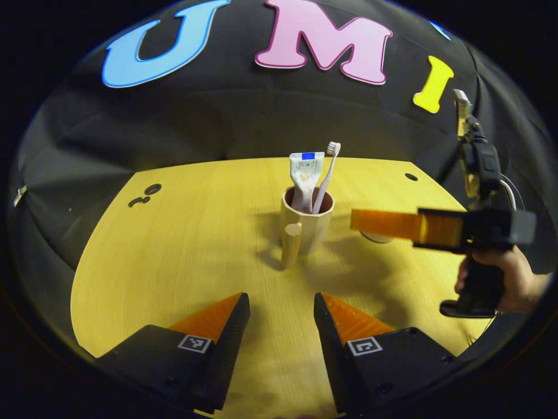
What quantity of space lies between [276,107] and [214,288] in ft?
1.548

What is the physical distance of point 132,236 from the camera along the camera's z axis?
12.07 inches

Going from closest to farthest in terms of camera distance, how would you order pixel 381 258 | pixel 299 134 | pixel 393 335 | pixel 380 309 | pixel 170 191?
pixel 393 335
pixel 380 309
pixel 381 258
pixel 170 191
pixel 299 134

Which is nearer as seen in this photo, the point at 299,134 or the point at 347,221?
the point at 347,221

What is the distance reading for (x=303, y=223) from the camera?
25.0cm

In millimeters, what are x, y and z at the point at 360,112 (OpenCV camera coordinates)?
(235, -327, 440)

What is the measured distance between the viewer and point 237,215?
1.249ft

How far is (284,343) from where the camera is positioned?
186 millimetres

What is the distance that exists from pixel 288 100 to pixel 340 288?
1.581 feet

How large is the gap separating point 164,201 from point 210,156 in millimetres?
212

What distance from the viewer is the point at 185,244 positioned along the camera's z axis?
31.0 centimetres

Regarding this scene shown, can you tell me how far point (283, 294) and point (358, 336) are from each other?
0.630 ft

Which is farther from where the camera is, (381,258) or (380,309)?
(381,258)

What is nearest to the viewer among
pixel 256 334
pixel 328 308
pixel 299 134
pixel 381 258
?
pixel 328 308

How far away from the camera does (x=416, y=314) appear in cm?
20.1

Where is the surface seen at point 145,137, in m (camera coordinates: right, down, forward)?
(-0.376, -0.232, 0.385)

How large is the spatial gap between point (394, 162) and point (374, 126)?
26.5 centimetres

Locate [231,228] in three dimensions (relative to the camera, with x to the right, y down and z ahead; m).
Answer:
(-0.092, 0.042, 0.349)

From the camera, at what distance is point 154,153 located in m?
0.446

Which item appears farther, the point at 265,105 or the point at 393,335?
the point at 265,105

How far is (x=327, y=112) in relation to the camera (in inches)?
17.21

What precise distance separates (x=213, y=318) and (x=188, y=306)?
0.571 feet

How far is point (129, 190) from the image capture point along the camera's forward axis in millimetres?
430
